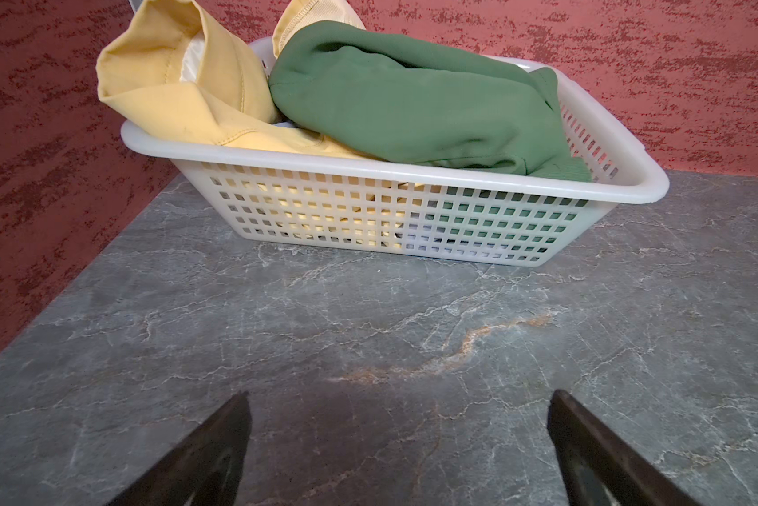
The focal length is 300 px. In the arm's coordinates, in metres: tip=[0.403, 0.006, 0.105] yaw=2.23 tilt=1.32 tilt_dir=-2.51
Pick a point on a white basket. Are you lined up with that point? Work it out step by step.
White basket: pixel (365, 205)
Spot straight below the gripper: (384, 484)
Gap right in the image: about -0.021 m
Gap up in the image: about 0.133 m
Image right, in the arm's axes = (cos(yaw), sin(yaw)) = (cos(2.23), sin(2.23)) = (-0.612, 0.790)
Image up, in the arm's axes = (-sin(yaw), cos(yaw)) = (-0.790, -0.612)
Move = gap right * image right + gap up * image up = -0.021 * (-0.612, 0.790) + 0.133 * (-0.790, -0.612) = (-0.092, -0.098) m
New position = tip + move = (0.403, 0.006) + (-0.092, -0.098) = (0.311, -0.092) m
Length of the move = sqrt((-0.092)^2 + (-0.098)^2) = 0.134 m
Lined up (within 0.02 m)? 0.134 >= 0.02, so no
